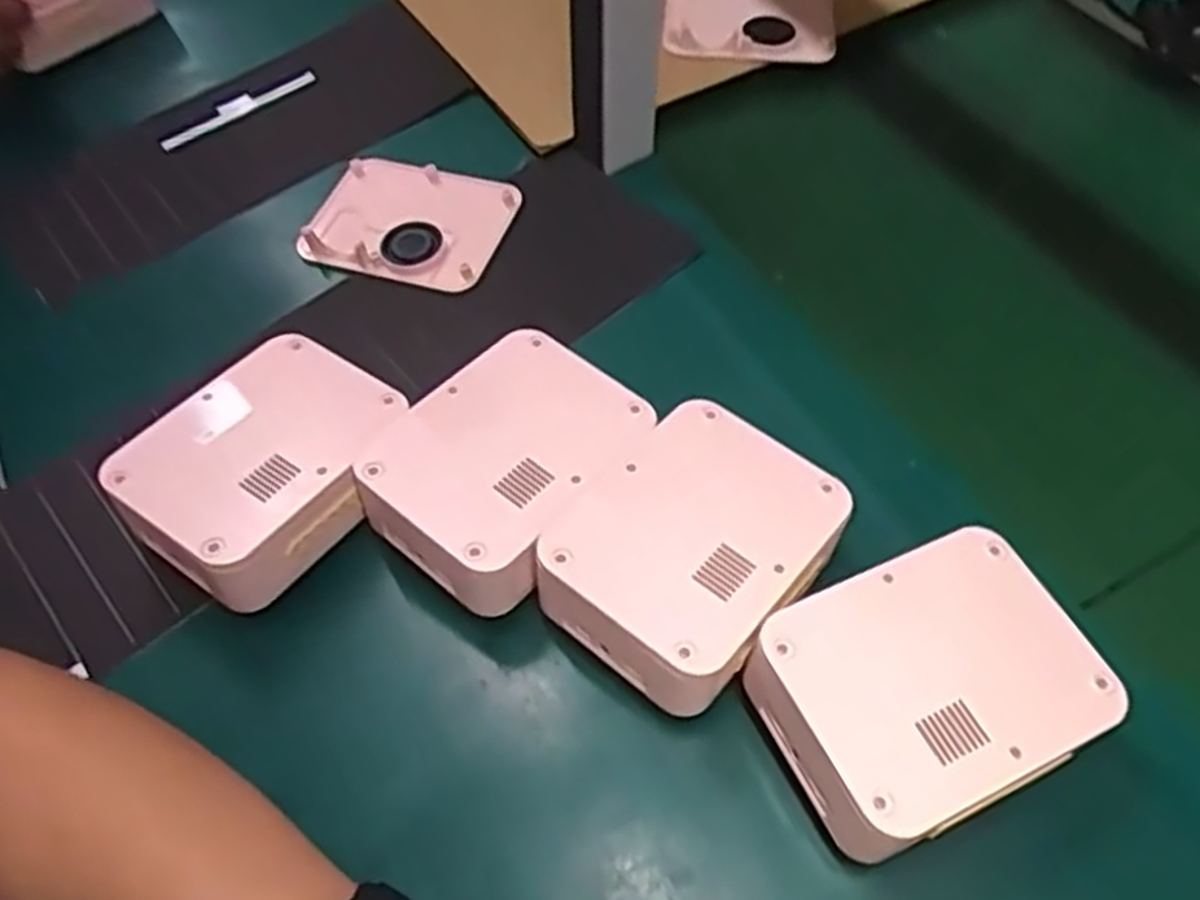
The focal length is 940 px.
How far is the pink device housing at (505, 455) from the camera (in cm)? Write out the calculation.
Opposite edges: (573, 352), (415, 564)
True span ≈ 13.2 cm
Span in pixels = √((573 − 415)² + (564 − 352)²) = 264 px
Distance = focal length × true span / span in pixels = 940 × 13.2 / 264 = 47.0 cm
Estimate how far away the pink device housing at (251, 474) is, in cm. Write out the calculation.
Opposite edges: (162, 558), (364, 371)
True span ≈ 13.9 cm
Span in pixels = √((364 − 162)² + (558 − 371)²) = 275 px
Distance = focal length × true span / span in pixels = 940 × 13.9 / 275 = 47.5 cm
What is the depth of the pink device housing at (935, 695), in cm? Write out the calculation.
Opposite edges: (788, 767), (1064, 610)
True span ≈ 13.6 cm
Span in pixels = √((1064 − 788)² + (767 − 610)²) = 318 px
Distance = focal length × true span / span in pixels = 940 × 13.6 / 318 = 40.2 cm
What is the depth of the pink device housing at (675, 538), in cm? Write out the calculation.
Opposite edges: (780, 441), (599, 658)
True span ≈ 13.1 cm
Span in pixels = √((780 − 599)² + (658 − 441)²) = 283 px
Distance = focal length × true span / span in pixels = 940 × 13.1 / 283 = 43.5 cm
